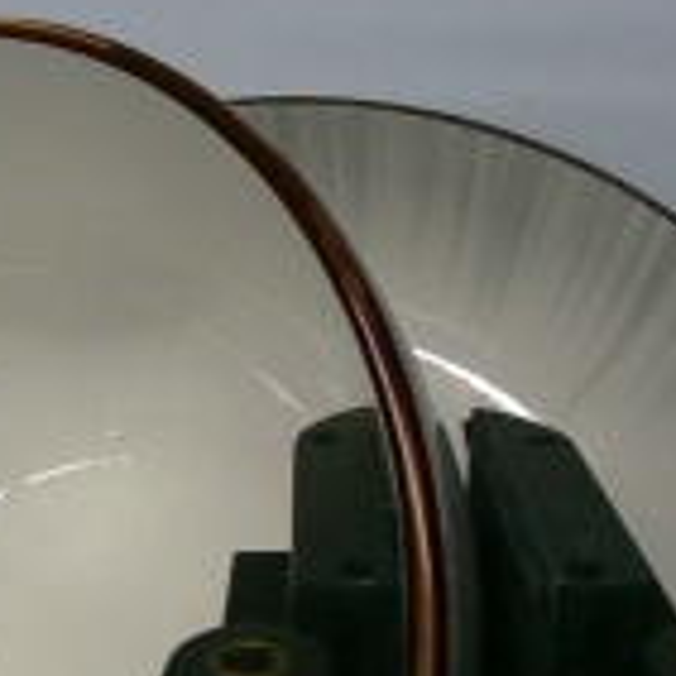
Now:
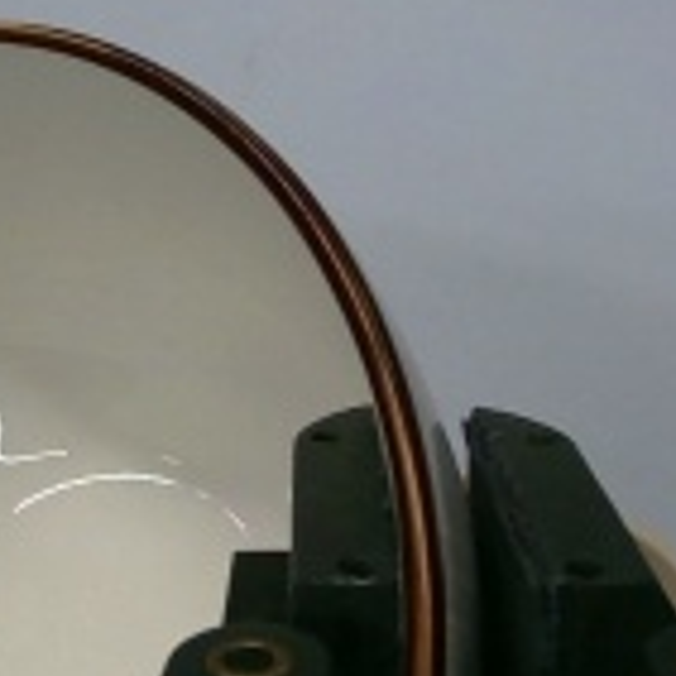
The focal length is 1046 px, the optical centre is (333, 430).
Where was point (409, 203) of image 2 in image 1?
out of view
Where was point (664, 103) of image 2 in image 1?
out of view
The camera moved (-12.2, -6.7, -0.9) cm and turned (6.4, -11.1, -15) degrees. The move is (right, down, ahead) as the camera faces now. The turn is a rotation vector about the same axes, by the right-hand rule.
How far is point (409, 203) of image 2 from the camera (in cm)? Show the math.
Same point in image 1: out of view, so can't triangulate
Depth by eye ~ 31.1 cm
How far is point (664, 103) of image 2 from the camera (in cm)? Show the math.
Same point in image 1: out of view, so can't triangulate
Depth by eye ~ 30.7 cm
